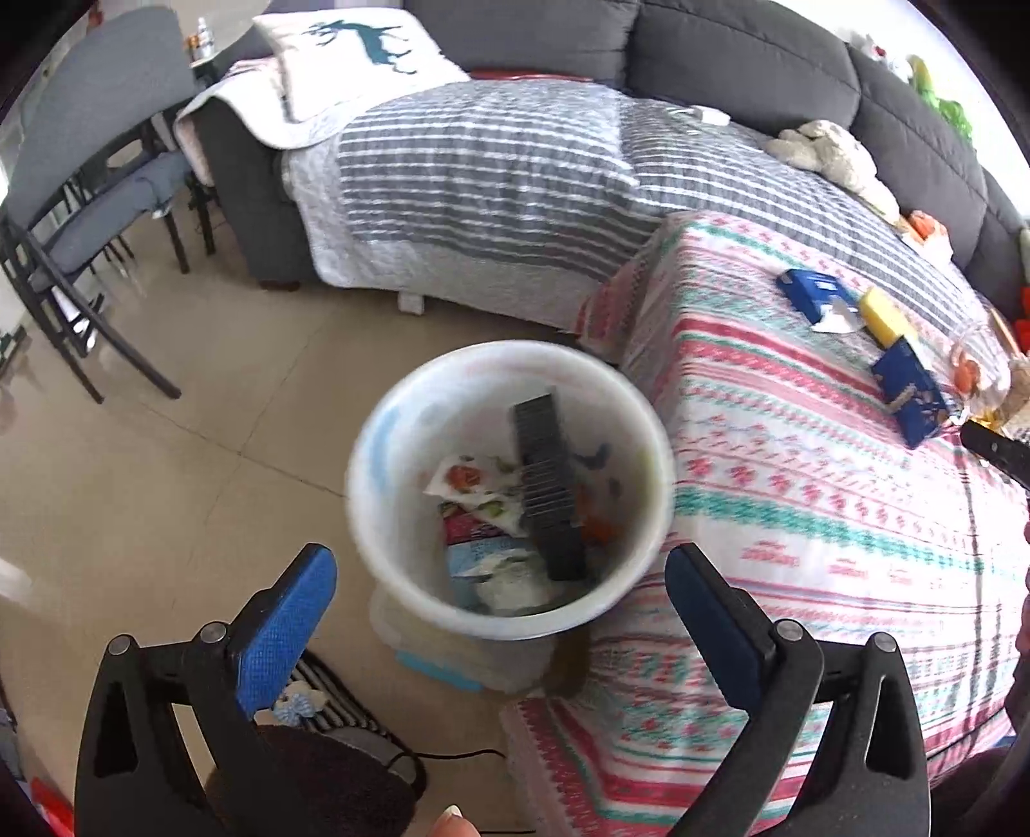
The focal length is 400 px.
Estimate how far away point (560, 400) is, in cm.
27.3
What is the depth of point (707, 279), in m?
0.30
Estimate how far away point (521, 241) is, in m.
0.49
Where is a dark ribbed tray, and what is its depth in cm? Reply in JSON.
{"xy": [548, 489], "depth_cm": 22.7}
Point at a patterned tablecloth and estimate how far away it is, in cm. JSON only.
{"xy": [804, 515], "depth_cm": 18.8}
